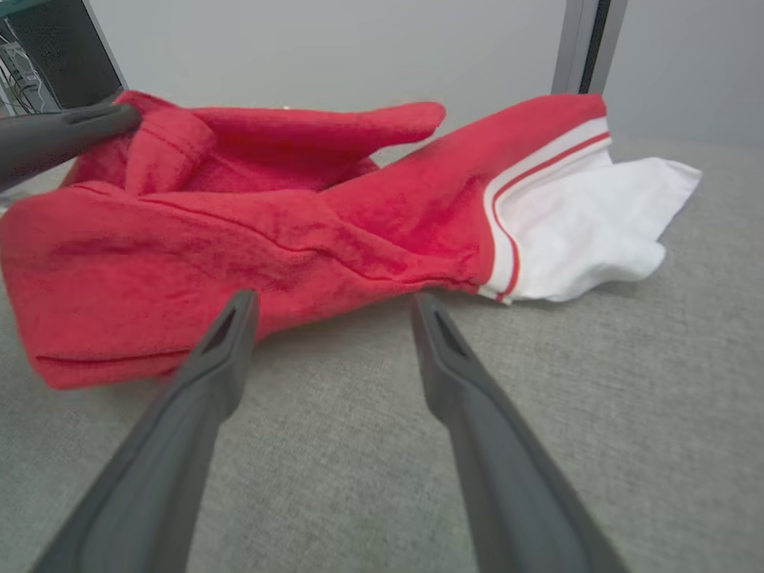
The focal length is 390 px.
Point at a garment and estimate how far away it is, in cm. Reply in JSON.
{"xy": [246, 231], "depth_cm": 14.1}
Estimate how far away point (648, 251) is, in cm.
15.2
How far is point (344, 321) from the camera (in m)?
0.174
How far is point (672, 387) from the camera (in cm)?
13.1
